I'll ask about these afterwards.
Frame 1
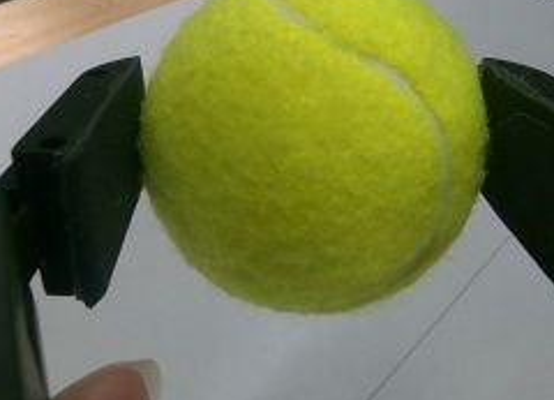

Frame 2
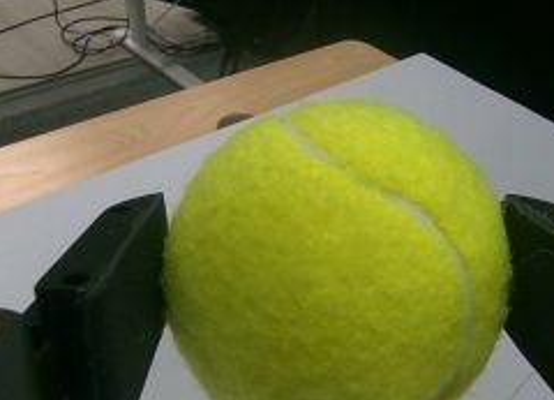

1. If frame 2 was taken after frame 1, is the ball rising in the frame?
No
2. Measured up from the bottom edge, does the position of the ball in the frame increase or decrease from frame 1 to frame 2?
Decrease
